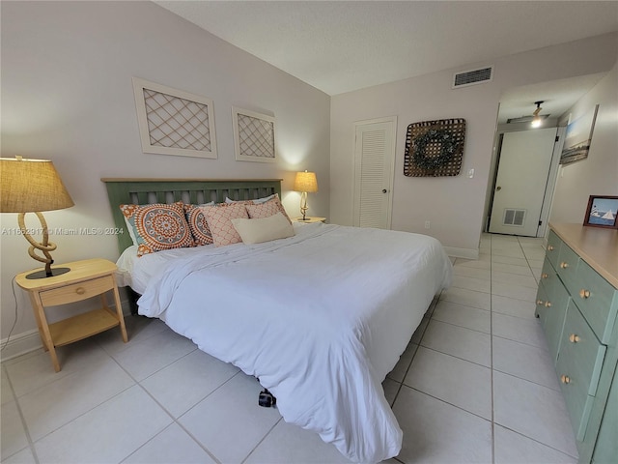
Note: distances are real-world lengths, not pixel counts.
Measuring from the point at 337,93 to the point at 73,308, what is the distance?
433 centimetres

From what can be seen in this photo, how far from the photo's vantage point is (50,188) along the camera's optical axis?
1480 millimetres

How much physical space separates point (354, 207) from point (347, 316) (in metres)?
3.58

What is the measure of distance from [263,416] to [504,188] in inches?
228

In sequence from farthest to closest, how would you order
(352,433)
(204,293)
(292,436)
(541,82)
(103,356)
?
1. (541,82)
2. (103,356)
3. (204,293)
4. (292,436)
5. (352,433)

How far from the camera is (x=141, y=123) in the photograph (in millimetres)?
2094

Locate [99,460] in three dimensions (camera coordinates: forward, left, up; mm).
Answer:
(1059, 886, -968)

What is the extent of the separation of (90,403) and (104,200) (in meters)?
1.39

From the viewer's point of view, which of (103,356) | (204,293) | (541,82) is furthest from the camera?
(541,82)

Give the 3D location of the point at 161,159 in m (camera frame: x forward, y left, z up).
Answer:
(2.27, 1.34, 0.65)

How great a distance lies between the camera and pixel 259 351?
3.77 feet

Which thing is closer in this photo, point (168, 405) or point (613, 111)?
point (168, 405)

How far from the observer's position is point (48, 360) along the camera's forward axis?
1.65 metres

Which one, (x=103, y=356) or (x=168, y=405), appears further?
(x=103, y=356)

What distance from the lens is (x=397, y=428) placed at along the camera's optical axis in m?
0.95

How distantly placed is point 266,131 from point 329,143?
5.24ft

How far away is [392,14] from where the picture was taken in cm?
221

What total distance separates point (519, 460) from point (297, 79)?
13.6ft

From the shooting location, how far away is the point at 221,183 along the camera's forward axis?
8.89ft

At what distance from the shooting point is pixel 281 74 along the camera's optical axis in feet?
10.9

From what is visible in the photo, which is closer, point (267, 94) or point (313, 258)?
point (313, 258)

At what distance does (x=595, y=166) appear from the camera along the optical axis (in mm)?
2695

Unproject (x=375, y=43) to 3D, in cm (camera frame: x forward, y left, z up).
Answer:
(266, -71, 200)
